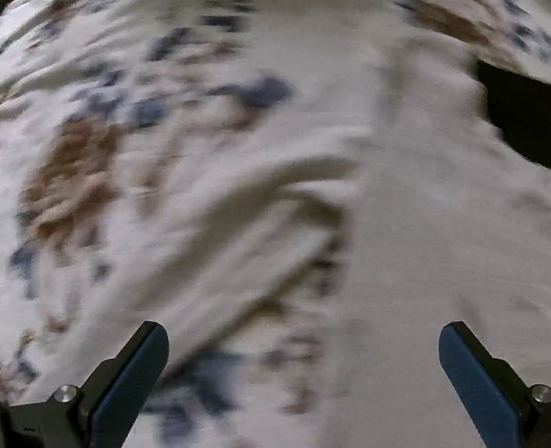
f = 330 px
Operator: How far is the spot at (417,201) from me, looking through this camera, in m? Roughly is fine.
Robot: About 0.20 m
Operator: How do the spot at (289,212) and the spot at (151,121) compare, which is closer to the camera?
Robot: The spot at (289,212)
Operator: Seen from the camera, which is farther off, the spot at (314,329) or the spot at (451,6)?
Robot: The spot at (451,6)
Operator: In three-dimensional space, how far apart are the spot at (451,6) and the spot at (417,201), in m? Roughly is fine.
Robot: About 0.21 m
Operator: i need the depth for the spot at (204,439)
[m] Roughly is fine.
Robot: About 0.19 m
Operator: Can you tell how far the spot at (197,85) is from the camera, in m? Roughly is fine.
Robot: About 0.26 m
